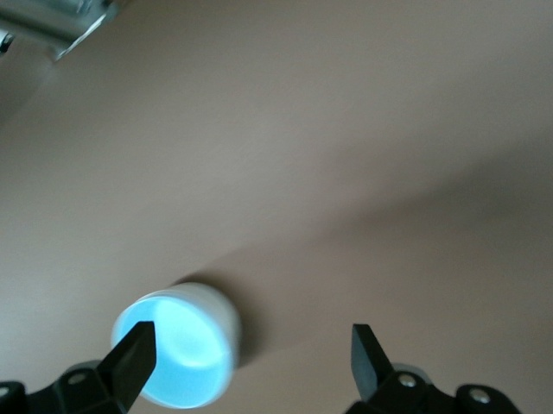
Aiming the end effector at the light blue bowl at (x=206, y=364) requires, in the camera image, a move down.
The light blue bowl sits 347 mm from the camera.
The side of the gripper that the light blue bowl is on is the left.
